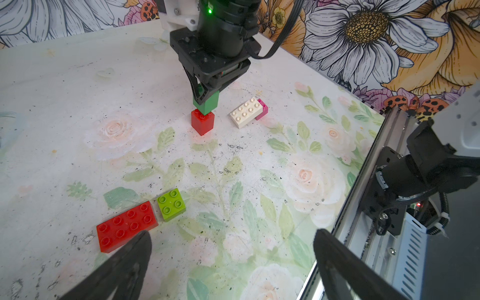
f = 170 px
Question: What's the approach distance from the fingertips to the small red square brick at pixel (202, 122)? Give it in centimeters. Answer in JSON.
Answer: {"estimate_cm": 22.5}

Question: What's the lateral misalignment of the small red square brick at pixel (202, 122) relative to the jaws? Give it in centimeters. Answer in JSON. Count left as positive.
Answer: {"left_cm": 5.7}

